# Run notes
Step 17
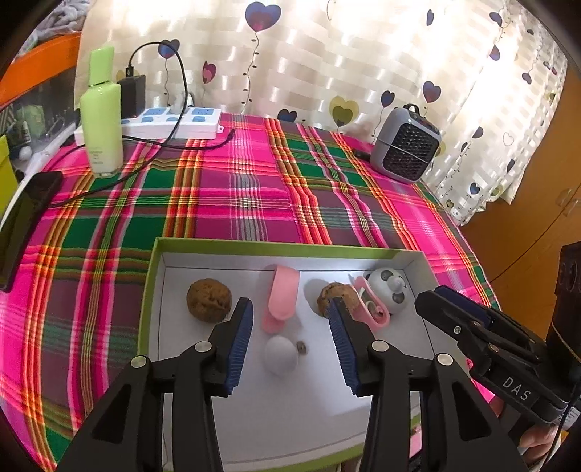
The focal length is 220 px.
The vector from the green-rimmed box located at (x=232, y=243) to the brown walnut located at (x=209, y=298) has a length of 4.0 cm.
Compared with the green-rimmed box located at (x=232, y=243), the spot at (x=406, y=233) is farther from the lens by 13.0 cm.
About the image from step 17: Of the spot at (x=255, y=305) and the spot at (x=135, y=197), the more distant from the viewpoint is the spot at (x=135, y=197).
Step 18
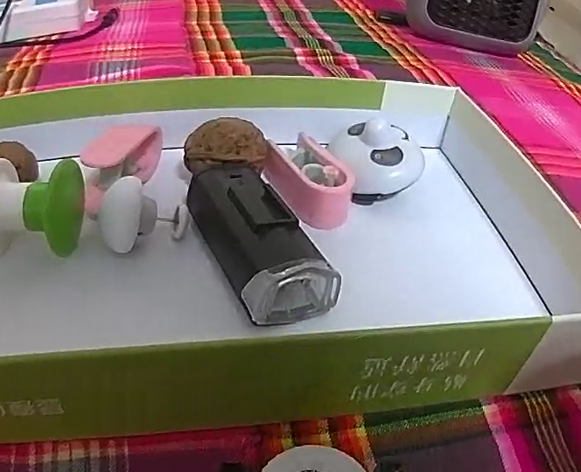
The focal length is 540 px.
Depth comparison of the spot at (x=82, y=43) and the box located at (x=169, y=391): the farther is the spot at (x=82, y=43).
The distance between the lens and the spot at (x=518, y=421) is 14.2 cm.
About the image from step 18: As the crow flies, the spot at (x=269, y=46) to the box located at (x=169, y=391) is 30.2 cm.
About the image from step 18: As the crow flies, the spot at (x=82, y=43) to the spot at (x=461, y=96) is 27.4 cm.
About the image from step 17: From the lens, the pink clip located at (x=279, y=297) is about 14.2 cm away.
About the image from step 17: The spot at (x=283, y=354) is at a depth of 12.6 cm.
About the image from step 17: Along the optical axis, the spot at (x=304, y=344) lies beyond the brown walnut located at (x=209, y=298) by 2.0 cm.
